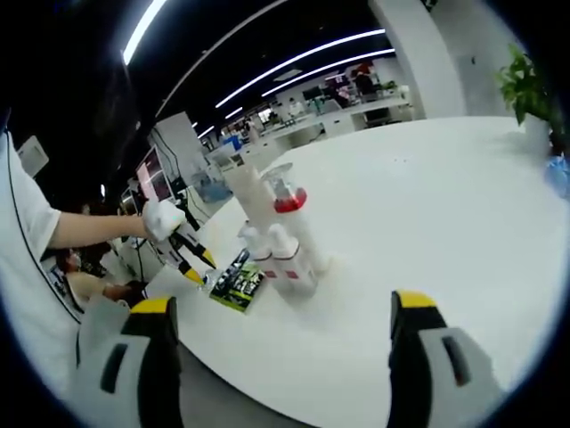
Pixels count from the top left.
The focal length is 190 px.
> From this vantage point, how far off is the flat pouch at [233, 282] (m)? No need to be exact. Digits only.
0.3
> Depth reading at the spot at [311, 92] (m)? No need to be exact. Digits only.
4.1
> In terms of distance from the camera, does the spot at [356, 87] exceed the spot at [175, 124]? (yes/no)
No
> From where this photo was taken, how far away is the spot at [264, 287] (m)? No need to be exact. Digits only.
0.3
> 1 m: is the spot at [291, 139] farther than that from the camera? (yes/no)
Yes
